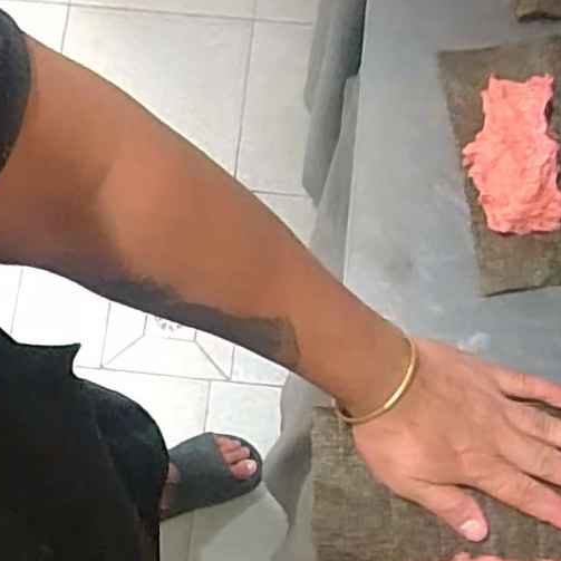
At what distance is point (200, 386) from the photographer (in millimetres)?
1327

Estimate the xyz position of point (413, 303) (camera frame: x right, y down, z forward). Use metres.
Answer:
(0.097, 0.020, 0.530)

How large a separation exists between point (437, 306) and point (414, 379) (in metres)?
0.095

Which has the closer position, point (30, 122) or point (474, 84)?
point (30, 122)

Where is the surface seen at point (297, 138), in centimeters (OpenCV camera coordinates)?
(3.2, -27.3, 151.5)

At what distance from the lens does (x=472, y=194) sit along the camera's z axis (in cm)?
55.8

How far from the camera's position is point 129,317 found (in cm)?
134.3

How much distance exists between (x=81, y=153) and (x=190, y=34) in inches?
55.64

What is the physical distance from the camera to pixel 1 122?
0.261 m

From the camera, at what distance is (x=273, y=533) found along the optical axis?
120.0 centimetres

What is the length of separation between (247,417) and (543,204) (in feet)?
2.837

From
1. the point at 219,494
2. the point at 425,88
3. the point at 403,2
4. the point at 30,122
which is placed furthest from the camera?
the point at 219,494

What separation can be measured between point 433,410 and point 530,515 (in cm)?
10.1

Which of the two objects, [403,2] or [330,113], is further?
[330,113]

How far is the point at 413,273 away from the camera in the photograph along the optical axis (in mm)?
538

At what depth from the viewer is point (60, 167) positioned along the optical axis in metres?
0.295

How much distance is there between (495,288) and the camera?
20.98 inches

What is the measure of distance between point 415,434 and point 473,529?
0.260 ft

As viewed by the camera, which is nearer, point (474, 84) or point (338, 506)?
point (338, 506)

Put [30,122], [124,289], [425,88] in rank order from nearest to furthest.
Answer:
[30,122] < [124,289] < [425,88]

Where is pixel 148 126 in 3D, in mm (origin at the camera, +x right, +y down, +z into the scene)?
(-57, -64, 325)

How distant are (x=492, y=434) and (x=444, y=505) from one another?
0.056 metres

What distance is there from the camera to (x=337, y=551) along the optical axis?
451 mm
